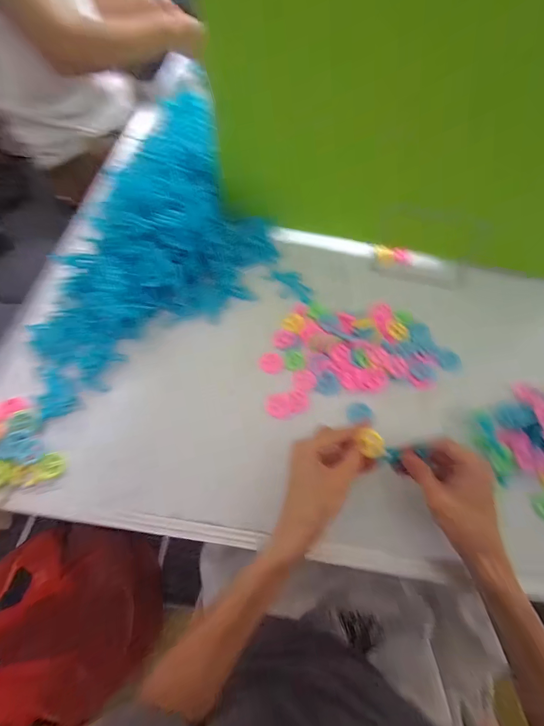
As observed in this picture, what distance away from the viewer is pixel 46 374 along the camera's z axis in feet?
1.37

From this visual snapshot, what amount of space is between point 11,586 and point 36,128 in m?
0.93

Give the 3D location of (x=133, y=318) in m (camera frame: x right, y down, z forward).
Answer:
(-0.191, -0.061, 0.431)

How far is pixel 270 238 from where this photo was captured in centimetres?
50.9

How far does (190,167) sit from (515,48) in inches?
21.12

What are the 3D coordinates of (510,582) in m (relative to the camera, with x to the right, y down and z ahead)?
(0.211, 0.195, 0.278)

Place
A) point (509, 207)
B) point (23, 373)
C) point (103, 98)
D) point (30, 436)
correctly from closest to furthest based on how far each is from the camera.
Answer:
point (30, 436), point (23, 373), point (509, 207), point (103, 98)

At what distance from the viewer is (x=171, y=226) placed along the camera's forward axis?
0.44m

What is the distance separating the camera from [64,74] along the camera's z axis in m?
0.66

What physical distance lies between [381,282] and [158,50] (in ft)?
2.48

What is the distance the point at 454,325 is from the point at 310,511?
34.1cm

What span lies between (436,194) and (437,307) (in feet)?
1.18

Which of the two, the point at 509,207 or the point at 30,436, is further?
the point at 509,207

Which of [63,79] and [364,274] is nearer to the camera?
[364,274]

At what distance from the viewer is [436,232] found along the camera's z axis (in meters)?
0.68

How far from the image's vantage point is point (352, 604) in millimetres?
418

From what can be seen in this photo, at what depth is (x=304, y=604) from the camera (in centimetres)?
41.4

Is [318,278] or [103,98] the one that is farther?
[103,98]

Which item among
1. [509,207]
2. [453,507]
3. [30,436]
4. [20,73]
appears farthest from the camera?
[20,73]

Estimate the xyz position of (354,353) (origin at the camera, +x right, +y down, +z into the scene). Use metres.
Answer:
(0.111, -0.013, 0.424)

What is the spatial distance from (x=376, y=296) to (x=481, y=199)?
0.33 m

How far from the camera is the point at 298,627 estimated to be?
39.4 cm

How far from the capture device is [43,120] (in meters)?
0.70
